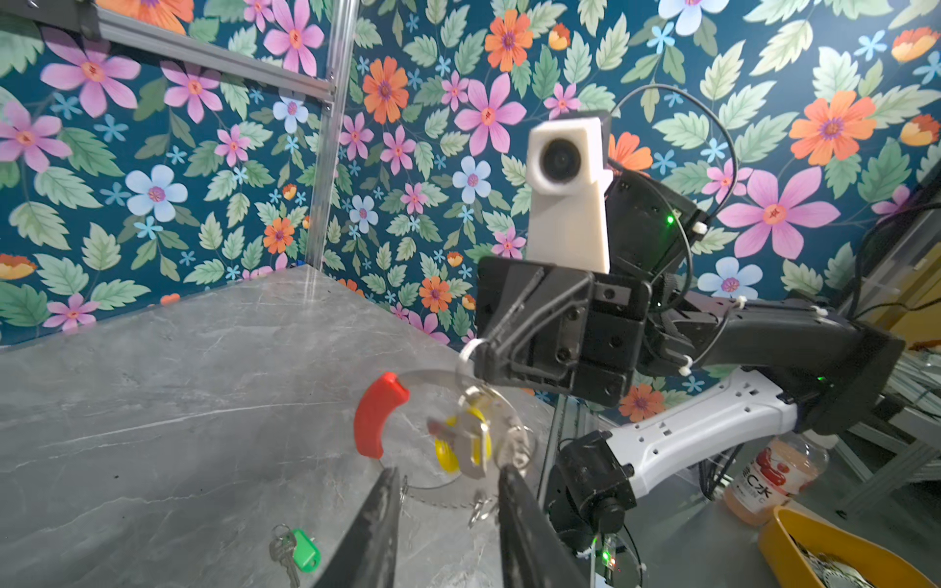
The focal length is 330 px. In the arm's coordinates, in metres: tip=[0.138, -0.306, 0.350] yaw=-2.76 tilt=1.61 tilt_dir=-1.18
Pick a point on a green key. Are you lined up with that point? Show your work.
Green key: at (297, 553)
Spot straight below the gripper: below the picture
Offset right in the picture ≈ -0.066 m
Offset up in the picture ≈ 0.152 m
Picture right, in the arm's axes = (cos(yaw), sin(yaw)) = (cos(-2.76), sin(-2.76)) = (-0.928, -0.372)
Picture up, in the arm's axes = (-sin(yaw), cos(yaw)) = (0.372, -0.928)
Move = offset right × picture right + offset up × picture up = -0.066 × (-0.928, -0.372) + 0.152 × (0.372, -0.928) = (0.118, -0.117) m
Target = tip + move = (0.138, -0.306) + (0.118, -0.117) = (0.256, -0.423) m
Distance to move = √(0.118² + (-0.117)²) = 0.166 m
Lined up (within 0.02 m)? 0.166 ≥ 0.02, so no
